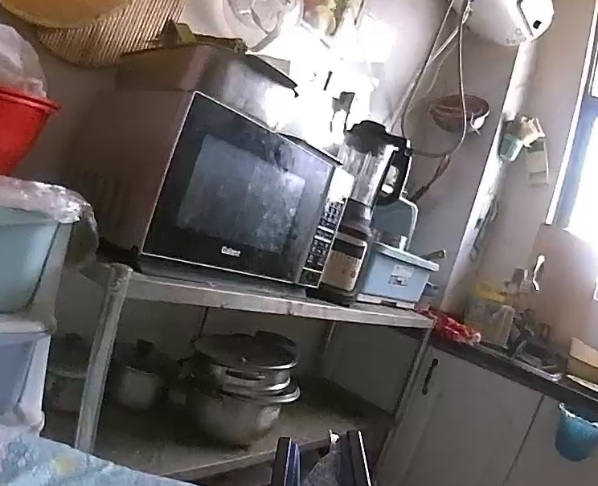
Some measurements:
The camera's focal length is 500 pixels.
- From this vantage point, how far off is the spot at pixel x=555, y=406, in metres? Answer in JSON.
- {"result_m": 1.289}
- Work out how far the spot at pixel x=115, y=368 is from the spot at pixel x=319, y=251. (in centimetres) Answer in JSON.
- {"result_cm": 50.0}
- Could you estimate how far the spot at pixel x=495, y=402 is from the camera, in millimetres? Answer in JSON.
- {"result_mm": 1406}
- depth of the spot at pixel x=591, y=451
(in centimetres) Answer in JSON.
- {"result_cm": 117.4}
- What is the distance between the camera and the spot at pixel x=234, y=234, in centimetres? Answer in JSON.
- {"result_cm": 84.0}
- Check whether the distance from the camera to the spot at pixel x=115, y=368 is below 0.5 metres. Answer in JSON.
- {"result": false}
